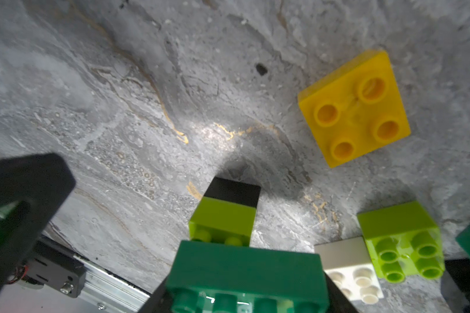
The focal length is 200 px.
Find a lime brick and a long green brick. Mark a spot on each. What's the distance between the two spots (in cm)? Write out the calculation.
Lime brick: pixel (401, 231), depth ≈ 9.6 cm
Long green brick: pixel (276, 281), depth ≈ 7.2 cm
Difference in the image plane ≈ 6.6 cm
Depth difference = 9.6 − 7.2 = 2.4 cm
Straight-line distance = √(difference in the image plane² + depth difference²) = √(6.6² + 2.4²) = 7.0 cm
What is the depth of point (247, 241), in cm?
8.9
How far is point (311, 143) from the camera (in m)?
0.098
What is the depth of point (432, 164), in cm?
9.4
